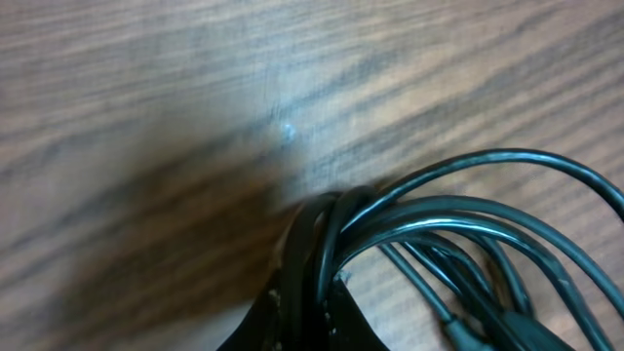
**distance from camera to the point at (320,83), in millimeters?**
Depth: 107 millimeters.

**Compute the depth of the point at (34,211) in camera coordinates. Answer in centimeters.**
The depth is 9.1 centimeters.

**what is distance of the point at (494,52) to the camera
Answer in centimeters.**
Estimated at 12.1 centimeters.

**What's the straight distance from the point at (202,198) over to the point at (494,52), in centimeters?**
12.0 centimeters or so.

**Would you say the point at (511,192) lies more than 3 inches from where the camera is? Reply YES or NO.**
YES

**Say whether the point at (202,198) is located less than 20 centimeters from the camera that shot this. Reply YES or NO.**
YES

